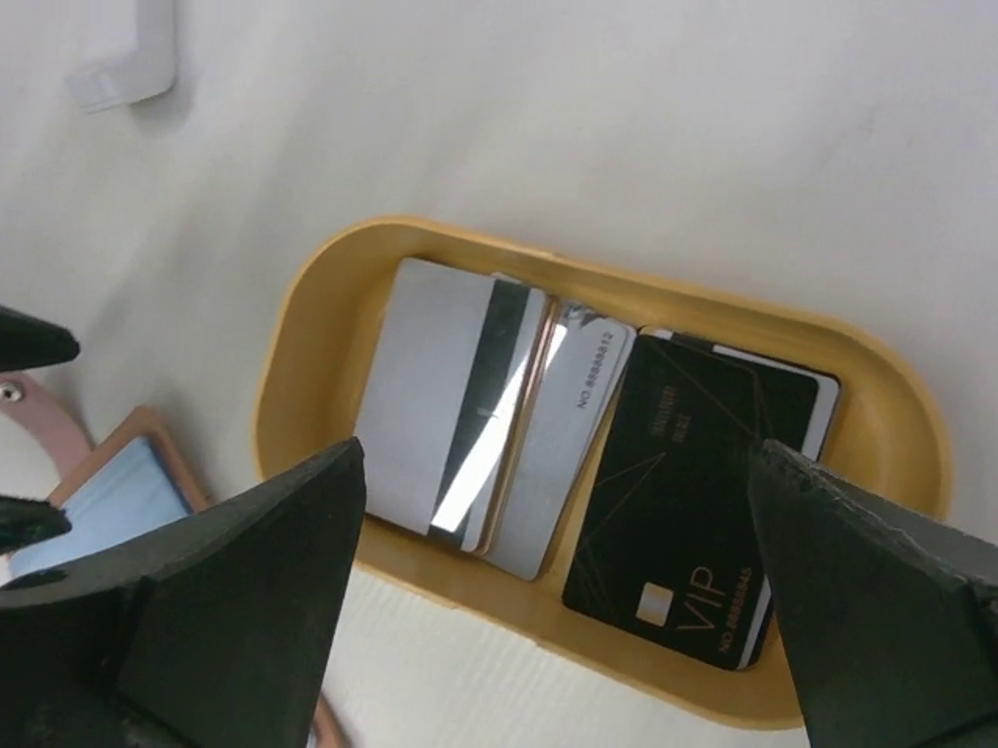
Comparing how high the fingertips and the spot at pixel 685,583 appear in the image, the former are higher.
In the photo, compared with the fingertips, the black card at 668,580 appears lower.
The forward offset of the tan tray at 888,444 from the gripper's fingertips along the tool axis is 2.1 centimetres.
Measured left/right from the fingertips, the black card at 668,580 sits 3.2 centimetres right.
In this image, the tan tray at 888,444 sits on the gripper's right.
